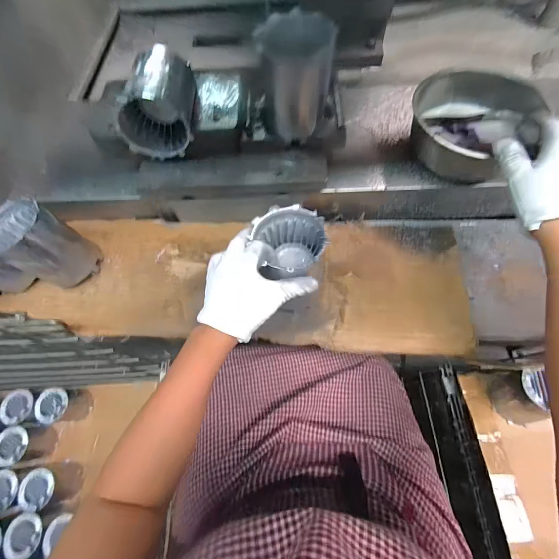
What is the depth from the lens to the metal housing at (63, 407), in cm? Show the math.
Opposite edges: (33, 409), (93, 399)
Physical size across the line of sight ~ 17.2 cm
Size in pixels = sqrt((93 - 33)**2 + (409 - 399)**2) = 61 px
Focal length ~ 310 px
Depth = focal length * physical size / size in pixels = 310 * 17.2 / 61 = 87.4 cm
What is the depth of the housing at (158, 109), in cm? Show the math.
Opposite edges: (158, 44), (158, 159)
Physical size across the line of sight ~ 16.3 cm
Size in pixels = 159 - 44 = 115 px
Depth = focal length * physical size / size in pixels = 310 * 16.3 / 115 = 43.9 cm
